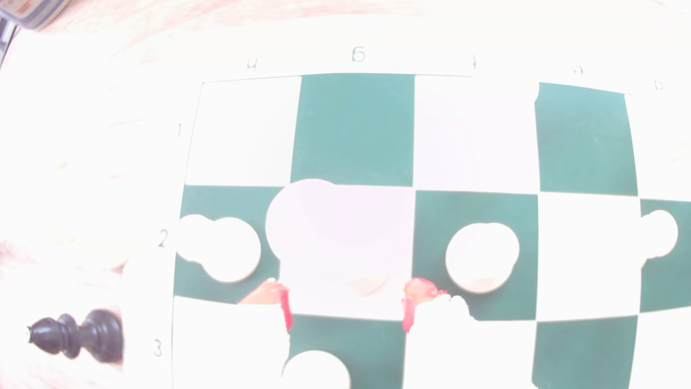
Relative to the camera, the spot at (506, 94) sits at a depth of 132 millimetres.
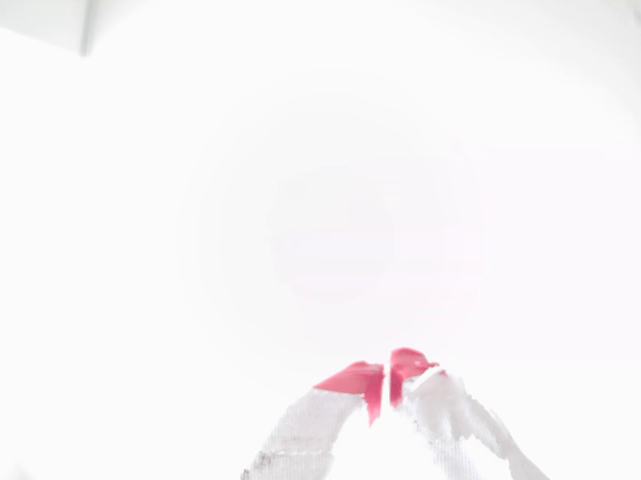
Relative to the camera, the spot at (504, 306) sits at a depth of 266 millimetres.
